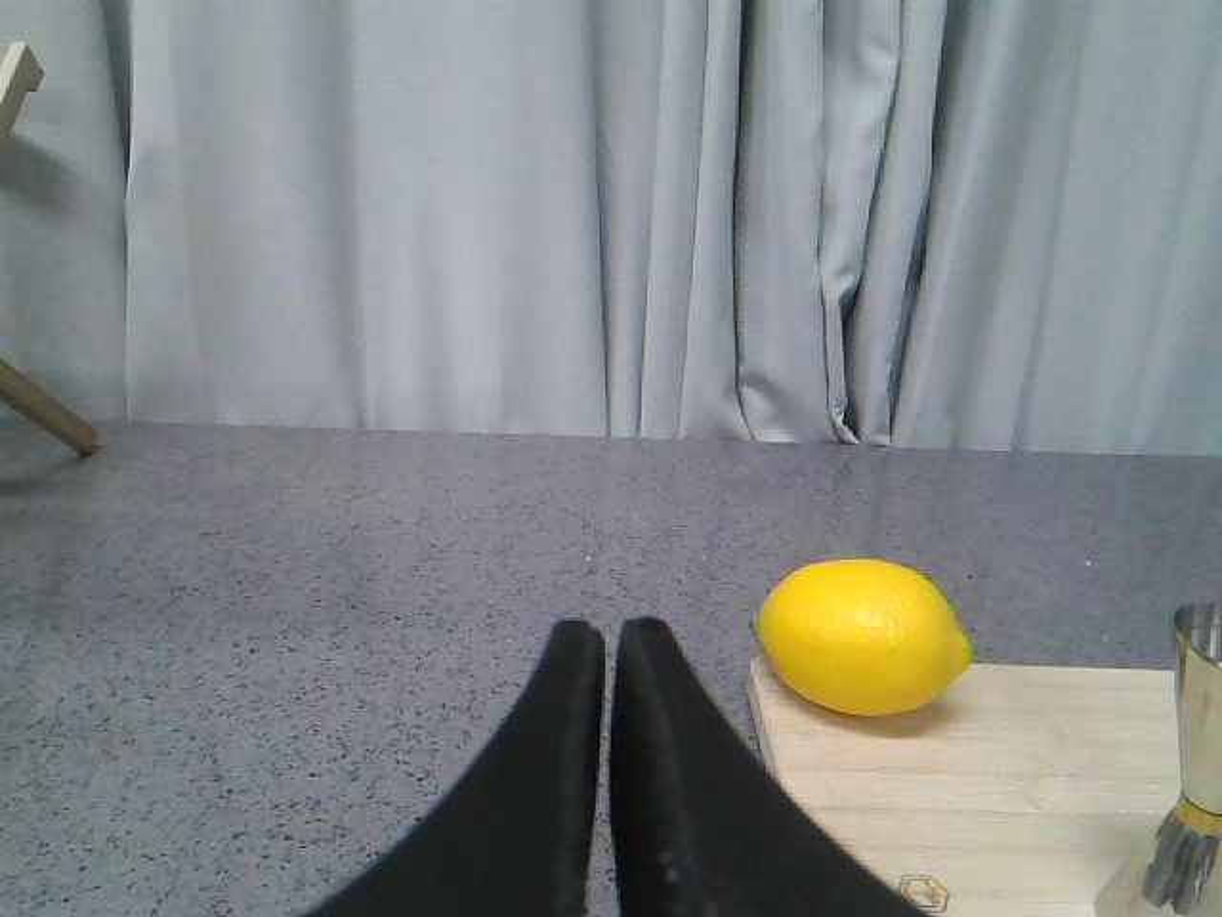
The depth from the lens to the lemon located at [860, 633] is 39.1 cm.
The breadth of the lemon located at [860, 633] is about 7.8 cm.
